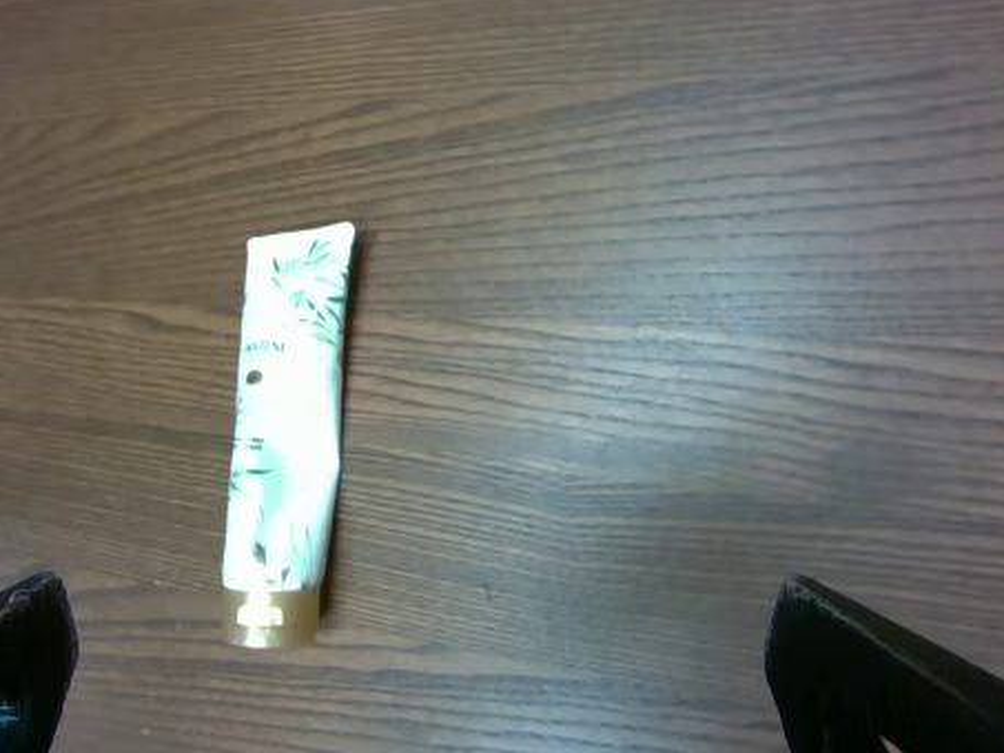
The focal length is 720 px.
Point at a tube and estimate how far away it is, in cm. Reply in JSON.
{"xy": [298, 262], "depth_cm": 37.9}
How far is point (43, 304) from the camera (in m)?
0.465
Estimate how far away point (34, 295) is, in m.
0.469
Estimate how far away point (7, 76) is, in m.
0.499
